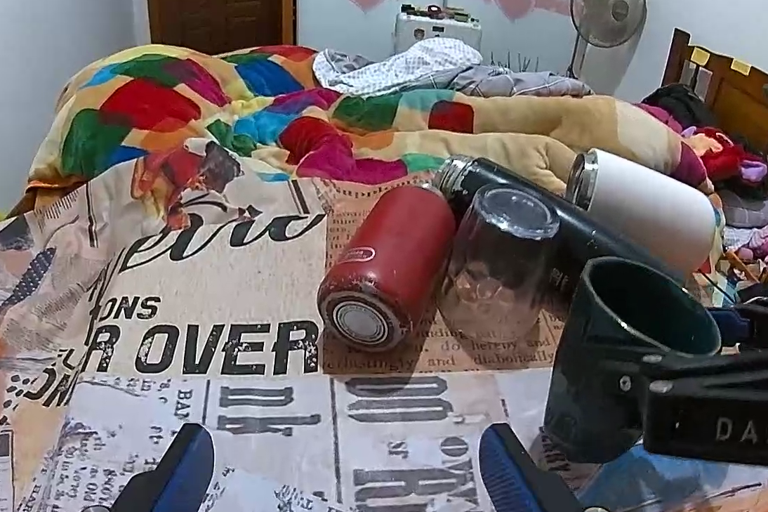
**If the image were displayed upside down on a monitor, which of the red bottle near [375, 295] or the fan would a viewer see further up the screen? Answer in JSON.**
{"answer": "the red bottle"}

**In the camera's view, should the gripper head right or left to get from the red bottle near [375, 295] to the fan? Answer in JSON.**
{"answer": "right"}

**If this photo were flipped upside down, would the fan appear above the red bottle near [375, 295]? Answer in JSON.**
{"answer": "no"}

**Which sideways nudge to the fan is the risky one with the red bottle near [375, 295] nearby, right or left from the camera's view? Answer in JSON.**
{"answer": "left"}

